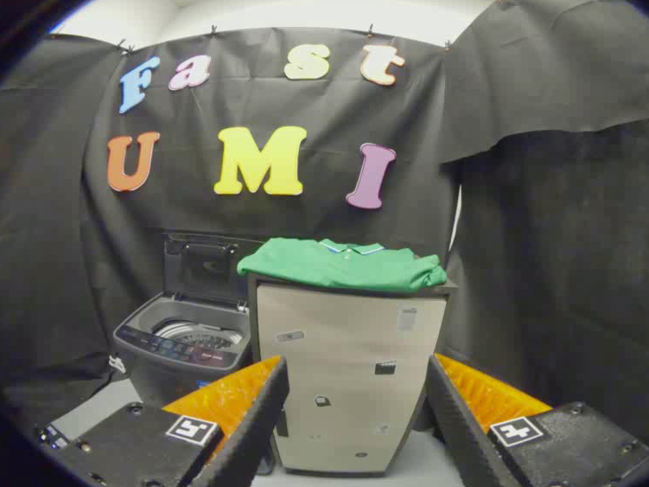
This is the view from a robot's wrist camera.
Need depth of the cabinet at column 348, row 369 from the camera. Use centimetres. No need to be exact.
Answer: 53 centimetres
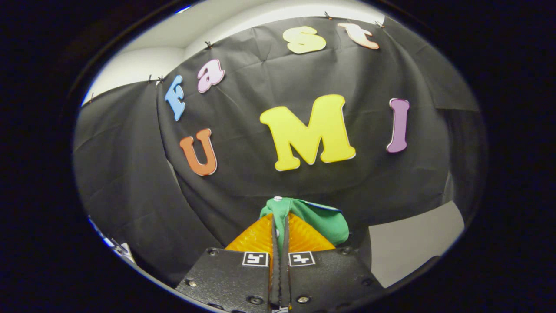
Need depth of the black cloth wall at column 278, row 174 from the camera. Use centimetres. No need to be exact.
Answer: 67 centimetres
